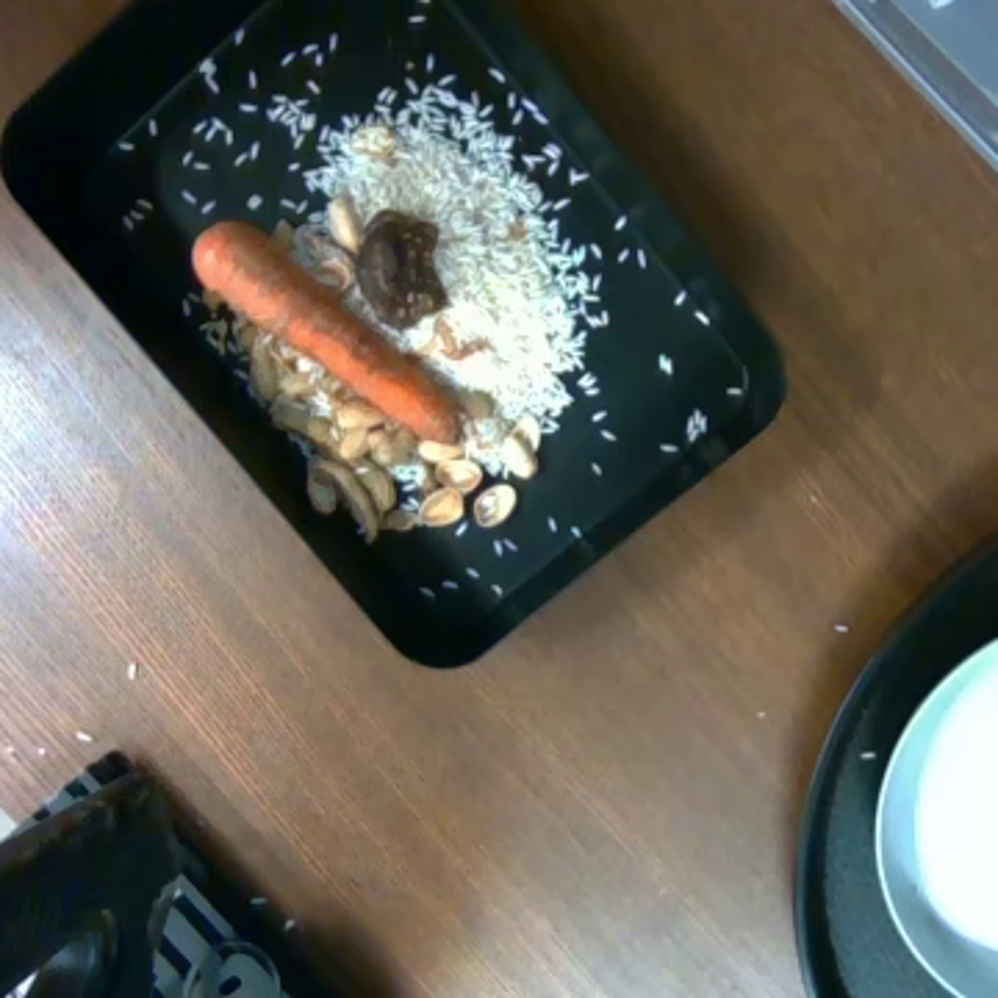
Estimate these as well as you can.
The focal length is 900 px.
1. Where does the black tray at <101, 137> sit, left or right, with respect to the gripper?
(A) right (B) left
(B) left
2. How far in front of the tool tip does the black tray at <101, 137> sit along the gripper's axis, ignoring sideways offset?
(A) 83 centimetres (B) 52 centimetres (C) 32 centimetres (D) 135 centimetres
(C) 32 centimetres
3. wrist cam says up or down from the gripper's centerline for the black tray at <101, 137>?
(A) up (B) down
(A) up
